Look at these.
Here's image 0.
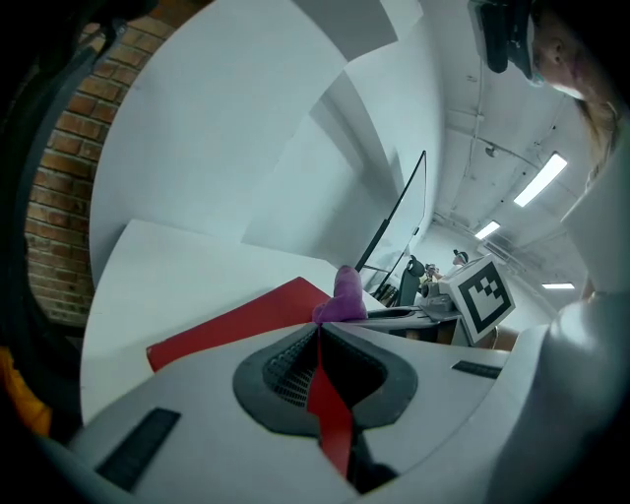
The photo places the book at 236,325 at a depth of 0.125 m.
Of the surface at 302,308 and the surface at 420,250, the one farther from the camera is the surface at 420,250.
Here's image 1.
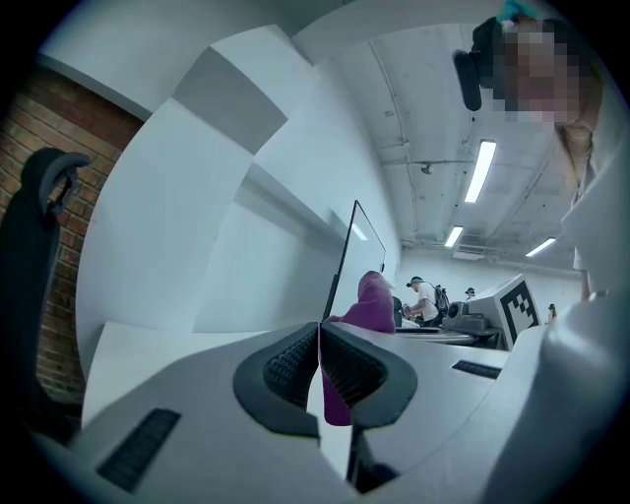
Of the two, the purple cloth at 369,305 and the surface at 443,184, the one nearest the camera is the purple cloth at 369,305.
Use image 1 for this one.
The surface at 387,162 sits 2.017 m from the camera.
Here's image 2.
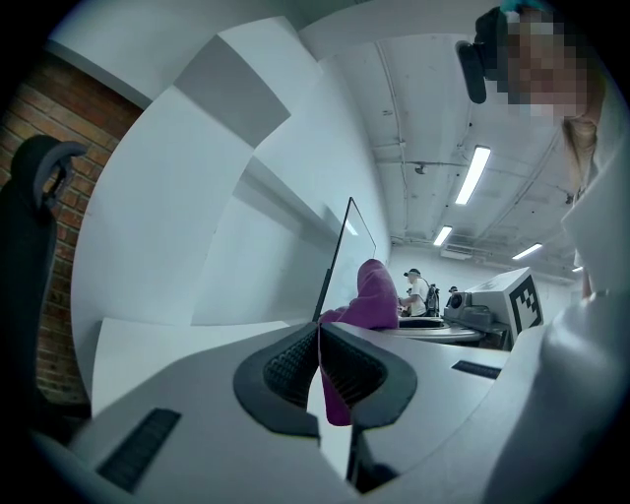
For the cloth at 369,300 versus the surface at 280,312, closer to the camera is the cloth at 369,300.
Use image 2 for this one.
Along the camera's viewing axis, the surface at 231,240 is 0.669 m out.
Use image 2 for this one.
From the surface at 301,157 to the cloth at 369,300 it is 0.879 m.
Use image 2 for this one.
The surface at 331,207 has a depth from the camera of 1.118 m.
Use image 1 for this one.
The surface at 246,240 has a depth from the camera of 0.720 m.
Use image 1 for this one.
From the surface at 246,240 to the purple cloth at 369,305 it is 0.722 m.
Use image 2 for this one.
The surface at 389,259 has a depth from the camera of 4.685 m.
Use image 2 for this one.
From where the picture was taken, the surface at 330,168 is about 1.042 m away.
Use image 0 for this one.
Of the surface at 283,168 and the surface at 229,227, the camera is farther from the surface at 283,168.
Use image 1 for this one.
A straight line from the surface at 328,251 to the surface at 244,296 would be 0.803 m long.
